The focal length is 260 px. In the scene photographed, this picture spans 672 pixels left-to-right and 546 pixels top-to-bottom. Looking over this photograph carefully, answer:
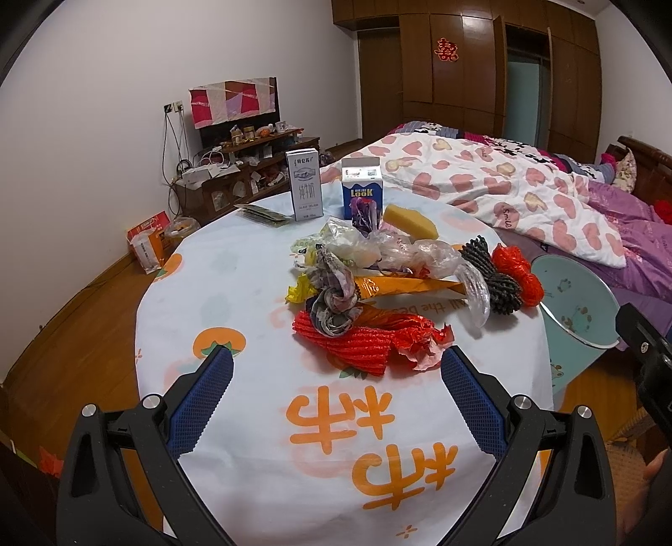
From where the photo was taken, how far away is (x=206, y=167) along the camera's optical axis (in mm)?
1531

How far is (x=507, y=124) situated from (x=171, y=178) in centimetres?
438.4

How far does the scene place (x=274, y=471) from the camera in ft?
0.488

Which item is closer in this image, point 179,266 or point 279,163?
point 179,266

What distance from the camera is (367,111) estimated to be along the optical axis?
3657 mm

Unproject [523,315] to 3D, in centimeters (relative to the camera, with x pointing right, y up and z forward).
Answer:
(22.8, -4.8, 25.4)

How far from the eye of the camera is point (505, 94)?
1950 millimetres

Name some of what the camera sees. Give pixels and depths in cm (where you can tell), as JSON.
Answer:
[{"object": "red mesh net", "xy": [357, 338]}, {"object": "round table", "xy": [235, 303], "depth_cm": 31.6}]

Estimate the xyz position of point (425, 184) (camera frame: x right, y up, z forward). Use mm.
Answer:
(331, 341, 884)

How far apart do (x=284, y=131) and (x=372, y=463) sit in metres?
2.504

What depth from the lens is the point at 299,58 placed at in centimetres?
224.6

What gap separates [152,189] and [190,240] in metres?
1.720

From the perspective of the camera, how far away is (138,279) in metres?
1.437

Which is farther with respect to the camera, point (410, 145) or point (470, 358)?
point (410, 145)

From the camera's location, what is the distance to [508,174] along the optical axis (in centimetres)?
96.2

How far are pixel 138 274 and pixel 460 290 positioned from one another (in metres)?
1.993

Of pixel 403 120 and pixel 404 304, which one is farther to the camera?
pixel 403 120

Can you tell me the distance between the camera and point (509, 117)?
2729mm
